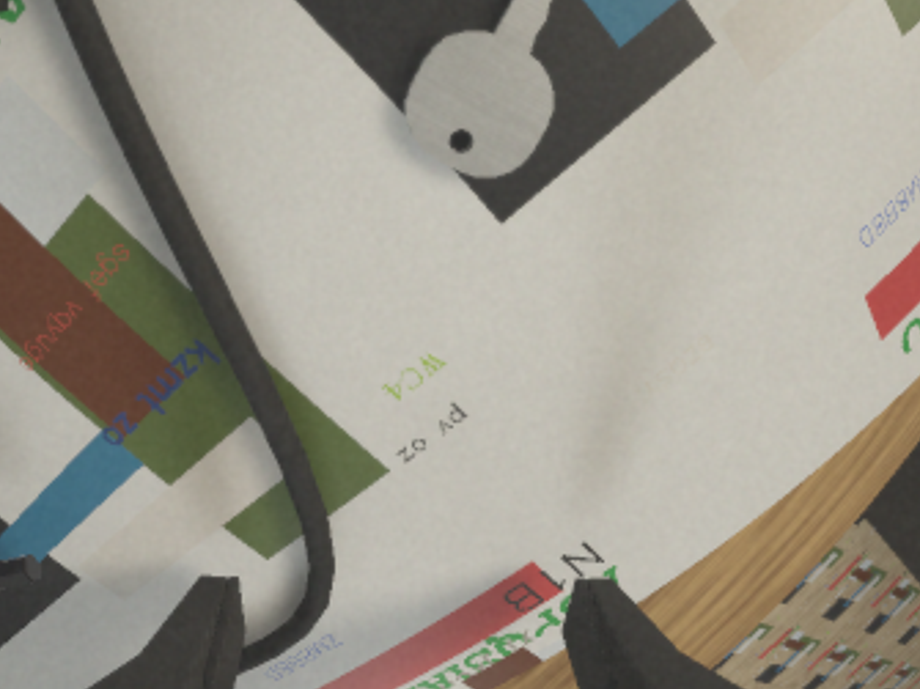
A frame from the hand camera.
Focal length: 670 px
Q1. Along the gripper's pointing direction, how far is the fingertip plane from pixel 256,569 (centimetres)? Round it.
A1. 1 centimetre forward.

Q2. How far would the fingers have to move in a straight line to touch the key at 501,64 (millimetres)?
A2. The gap is 110 millimetres.

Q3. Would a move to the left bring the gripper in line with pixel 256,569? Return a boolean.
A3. true

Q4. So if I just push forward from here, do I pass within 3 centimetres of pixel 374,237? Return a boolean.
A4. false

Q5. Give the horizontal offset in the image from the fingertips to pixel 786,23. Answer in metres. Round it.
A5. Close to 0.07 metres right.

